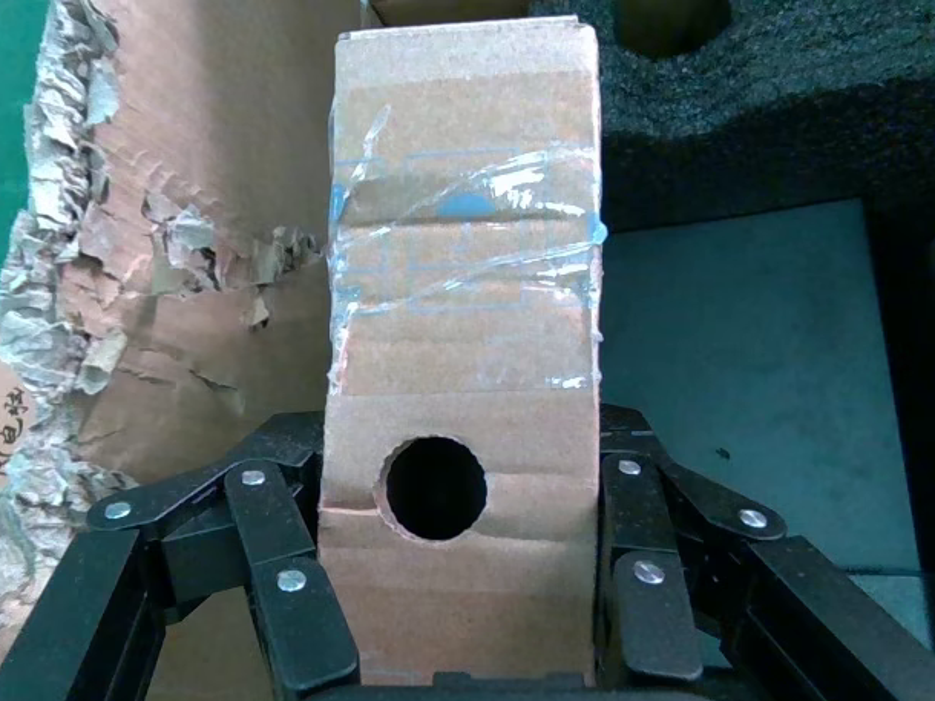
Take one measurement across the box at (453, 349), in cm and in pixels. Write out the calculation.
Physical size ≈ 4.8 cm
Edge pixels: (334, 346), (595, 353)
Size in the image = √((595 − 334)² + (353 − 346)²) = 261 px
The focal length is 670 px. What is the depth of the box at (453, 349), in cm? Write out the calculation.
Depth = focal length × physical size / size in the image = 670 × 4.8 / 261 = 12.3 cm
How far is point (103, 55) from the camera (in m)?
0.166
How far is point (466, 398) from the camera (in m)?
0.121
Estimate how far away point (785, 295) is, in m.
0.313
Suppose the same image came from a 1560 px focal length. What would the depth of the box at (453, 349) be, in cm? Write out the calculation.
Depth = focal length × physical size / size in the image = 1560 × 4.8 / 261 = 28.7 cm
